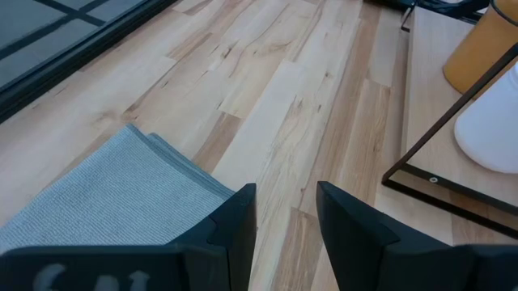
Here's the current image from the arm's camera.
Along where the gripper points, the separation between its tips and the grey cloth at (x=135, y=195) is 11.2 centimeters.
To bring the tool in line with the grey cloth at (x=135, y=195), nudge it left.
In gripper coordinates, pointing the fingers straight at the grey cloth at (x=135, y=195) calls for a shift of 12.5 centimeters left and 6.6 centimeters down.
